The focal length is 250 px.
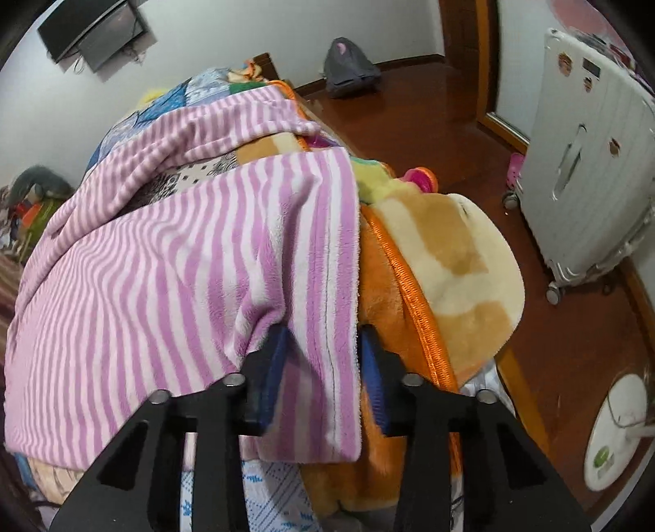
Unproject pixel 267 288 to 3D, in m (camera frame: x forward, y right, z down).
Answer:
(0.113, -0.023, 0.007)

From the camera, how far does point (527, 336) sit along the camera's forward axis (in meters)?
0.466

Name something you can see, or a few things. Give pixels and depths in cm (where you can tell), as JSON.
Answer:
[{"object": "hem", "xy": [328, 287], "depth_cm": 11.8}, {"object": "wooden floor", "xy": [430, 123], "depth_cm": 93.0}, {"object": "bed", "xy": [459, 262], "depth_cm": 14.1}, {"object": "backpack", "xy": [348, 70], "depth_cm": 107.7}, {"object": "white suitcase", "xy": [590, 164]}]

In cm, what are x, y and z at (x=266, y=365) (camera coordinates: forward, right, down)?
(8.6, -1.9, 3.3)

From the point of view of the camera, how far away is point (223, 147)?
229 mm

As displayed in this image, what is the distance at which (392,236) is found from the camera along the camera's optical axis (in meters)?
0.140

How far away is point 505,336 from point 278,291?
146 millimetres

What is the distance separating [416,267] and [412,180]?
0.307ft

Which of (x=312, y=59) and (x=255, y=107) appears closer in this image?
(x=255, y=107)

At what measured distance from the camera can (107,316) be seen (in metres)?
0.118

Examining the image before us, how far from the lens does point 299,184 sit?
14.5cm

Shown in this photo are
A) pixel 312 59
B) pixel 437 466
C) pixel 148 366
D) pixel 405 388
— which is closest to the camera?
pixel 437 466

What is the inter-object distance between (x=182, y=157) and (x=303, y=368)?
0.819ft

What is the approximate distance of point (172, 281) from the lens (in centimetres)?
12.7

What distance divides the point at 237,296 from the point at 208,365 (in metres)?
0.038

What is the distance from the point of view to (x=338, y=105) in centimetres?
118.7

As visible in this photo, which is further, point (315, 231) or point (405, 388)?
point (315, 231)

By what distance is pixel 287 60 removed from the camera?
1.172 meters
